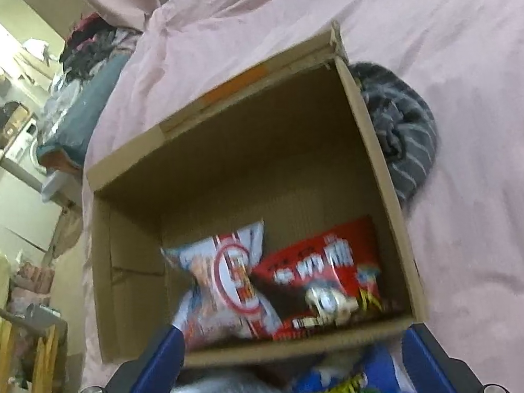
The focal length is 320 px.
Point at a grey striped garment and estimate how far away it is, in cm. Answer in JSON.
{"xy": [403, 117], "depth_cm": 27.7}
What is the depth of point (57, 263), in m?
1.929
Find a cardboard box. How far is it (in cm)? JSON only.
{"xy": [280, 146], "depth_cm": 29.4}
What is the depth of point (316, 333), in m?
0.215
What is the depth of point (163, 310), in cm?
34.2
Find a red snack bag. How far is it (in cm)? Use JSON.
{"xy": [318, 282], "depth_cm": 21.8}
